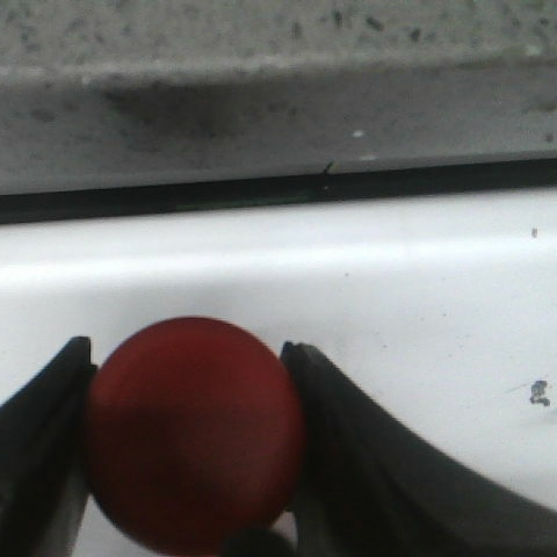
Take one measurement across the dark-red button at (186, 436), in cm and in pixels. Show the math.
Real size ≈ 3.7 cm
Opposite edges: (85, 436), (303, 436)
Size in pixels = 303 - 85 = 218 px
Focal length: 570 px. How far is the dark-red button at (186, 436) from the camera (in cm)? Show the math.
Depth = focal length × real size / size in pixels = 570 × 3.7 / 218 = 9.7 cm
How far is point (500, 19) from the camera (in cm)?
9.1
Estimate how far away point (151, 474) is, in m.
0.093
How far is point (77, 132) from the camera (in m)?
0.105
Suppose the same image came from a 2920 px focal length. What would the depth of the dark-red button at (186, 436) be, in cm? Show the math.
Depth = focal length × real size / size in pixels = 2920 × 3.7 / 218 = 49.6 cm
